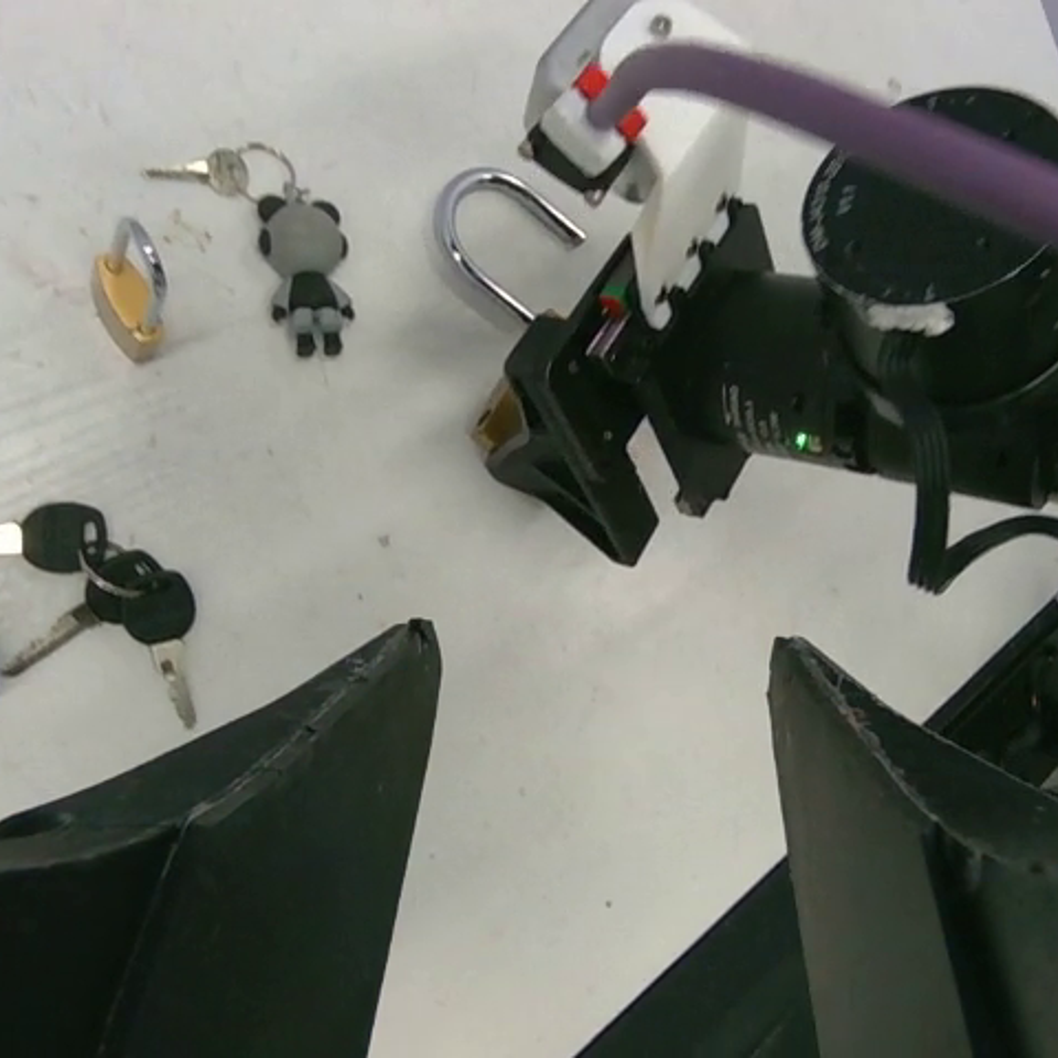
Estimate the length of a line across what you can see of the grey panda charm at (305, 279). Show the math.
Physical size ≈ 5.8 cm
Edges: (297, 192), (313, 352)
Size in the image = √((313 − 297)² + (352 − 192)²) = 161 px
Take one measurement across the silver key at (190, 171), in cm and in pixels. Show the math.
Physical size ≈ 3.4 cm
Edges: (144, 171), (247, 171)
Size in the image = 247 − 144 = 103 px
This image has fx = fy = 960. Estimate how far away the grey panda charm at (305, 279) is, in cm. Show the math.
Depth = focal length × physical size ÷ size in the image = 960 × 5.8 ÷ 161 = 34.6 cm
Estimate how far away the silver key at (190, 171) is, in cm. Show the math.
Depth = focal length × physical size ÷ size in the image = 960 × 3.4 ÷ 103 = 31.7 cm
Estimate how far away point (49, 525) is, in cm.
29.6
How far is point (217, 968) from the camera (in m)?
0.074
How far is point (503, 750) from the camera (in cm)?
38.2
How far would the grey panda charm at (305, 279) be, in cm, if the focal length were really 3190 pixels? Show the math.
Depth = focal length × physical size ÷ size in the image = 3190 × 5.8 ÷ 161 = 114.9 cm
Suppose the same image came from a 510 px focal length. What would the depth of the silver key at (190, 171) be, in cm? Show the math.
Depth = focal length × physical size ÷ size in the image = 510 × 3.4 ÷ 103 = 16.8 cm
